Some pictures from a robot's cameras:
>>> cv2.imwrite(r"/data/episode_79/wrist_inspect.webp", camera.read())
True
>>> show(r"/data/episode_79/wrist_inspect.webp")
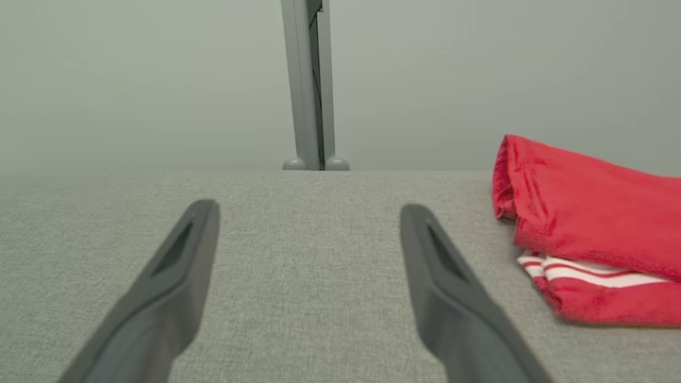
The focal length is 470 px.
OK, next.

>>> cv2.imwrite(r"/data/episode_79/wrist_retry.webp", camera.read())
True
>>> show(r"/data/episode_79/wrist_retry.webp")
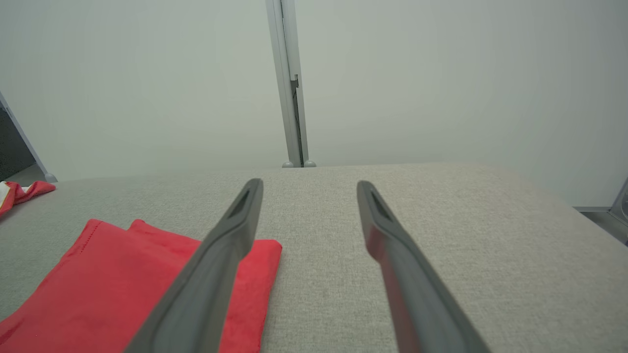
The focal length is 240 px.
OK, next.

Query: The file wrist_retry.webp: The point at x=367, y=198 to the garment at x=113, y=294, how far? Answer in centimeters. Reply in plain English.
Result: Best guess: 23.0 centimetres.
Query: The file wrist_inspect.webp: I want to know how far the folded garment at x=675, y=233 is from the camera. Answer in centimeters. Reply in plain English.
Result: Approximately 28.7 centimetres.
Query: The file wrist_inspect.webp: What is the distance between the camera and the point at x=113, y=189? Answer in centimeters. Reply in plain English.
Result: Roughly 42.7 centimetres.
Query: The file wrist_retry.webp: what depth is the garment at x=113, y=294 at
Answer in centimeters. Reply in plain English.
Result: It's roughly 19.1 centimetres from the lens.
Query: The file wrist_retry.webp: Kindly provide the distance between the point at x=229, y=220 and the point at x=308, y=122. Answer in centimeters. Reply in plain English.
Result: Estimated: 64.1 centimetres.
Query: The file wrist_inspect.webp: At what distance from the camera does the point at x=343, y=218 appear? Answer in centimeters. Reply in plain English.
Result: I'd say 35.6 centimetres.
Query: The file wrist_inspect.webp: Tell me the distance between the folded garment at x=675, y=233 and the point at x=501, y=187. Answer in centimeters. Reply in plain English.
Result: ~12.5 centimetres
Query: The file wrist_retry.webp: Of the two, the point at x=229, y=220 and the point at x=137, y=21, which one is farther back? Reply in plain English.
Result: The point at x=137, y=21 lies farther out.
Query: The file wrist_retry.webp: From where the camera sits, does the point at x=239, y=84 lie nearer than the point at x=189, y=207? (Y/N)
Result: N.
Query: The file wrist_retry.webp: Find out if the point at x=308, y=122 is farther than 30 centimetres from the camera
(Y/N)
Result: Y.
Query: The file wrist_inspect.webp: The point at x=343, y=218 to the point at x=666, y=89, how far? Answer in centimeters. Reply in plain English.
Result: Best guess: 55.1 centimetres.
